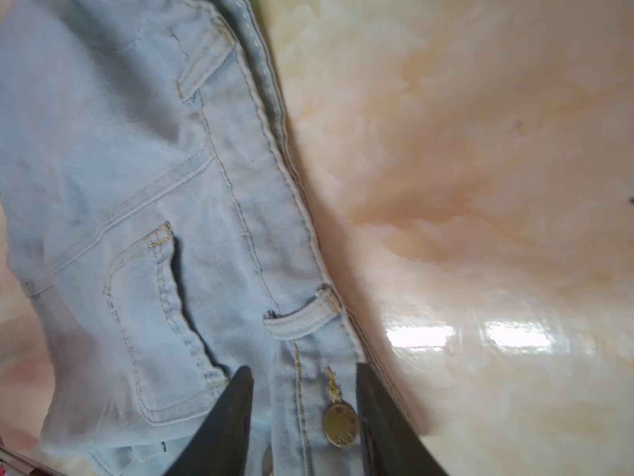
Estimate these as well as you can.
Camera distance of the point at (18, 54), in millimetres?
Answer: Close to 202 millimetres.
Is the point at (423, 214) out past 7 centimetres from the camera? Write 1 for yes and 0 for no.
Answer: 1
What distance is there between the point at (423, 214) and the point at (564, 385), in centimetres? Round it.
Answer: Roughly 9 centimetres in a straight line.
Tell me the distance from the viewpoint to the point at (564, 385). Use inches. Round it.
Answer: Its depth is about 5 inches.
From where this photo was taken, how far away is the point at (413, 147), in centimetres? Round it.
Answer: About 12 centimetres.
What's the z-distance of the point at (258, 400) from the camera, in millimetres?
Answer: Estimated at 158 millimetres.
